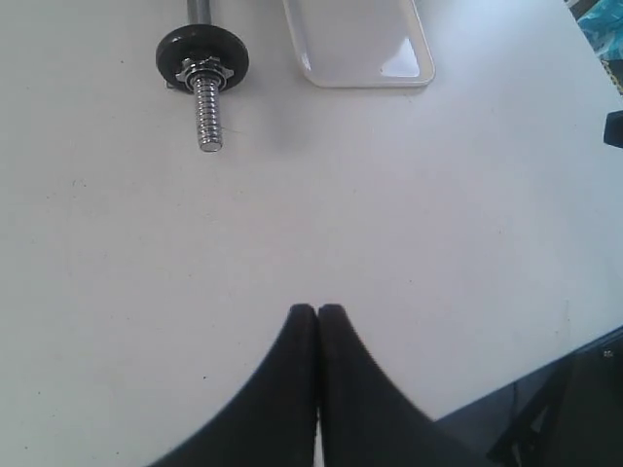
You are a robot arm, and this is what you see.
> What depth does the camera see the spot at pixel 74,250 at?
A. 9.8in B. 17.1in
B
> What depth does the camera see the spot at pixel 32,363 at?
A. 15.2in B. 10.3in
A
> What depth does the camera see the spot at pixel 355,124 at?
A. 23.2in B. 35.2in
A
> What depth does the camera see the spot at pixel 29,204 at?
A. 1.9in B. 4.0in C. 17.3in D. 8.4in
C
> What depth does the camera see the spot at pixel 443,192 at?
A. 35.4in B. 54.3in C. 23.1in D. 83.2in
C
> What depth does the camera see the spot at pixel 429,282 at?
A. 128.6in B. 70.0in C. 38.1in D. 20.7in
D
